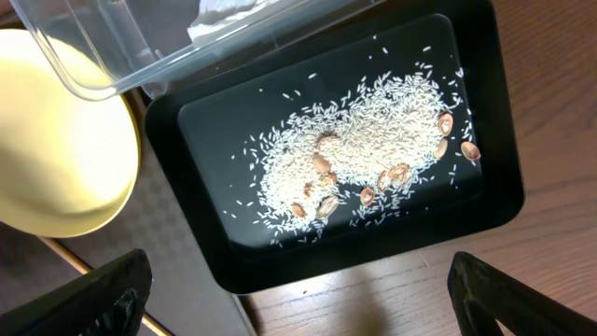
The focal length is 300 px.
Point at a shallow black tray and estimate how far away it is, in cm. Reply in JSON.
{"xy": [203, 118], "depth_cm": 27.4}
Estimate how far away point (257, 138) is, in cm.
27.7
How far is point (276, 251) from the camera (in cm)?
30.8
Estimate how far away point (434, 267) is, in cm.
30.6
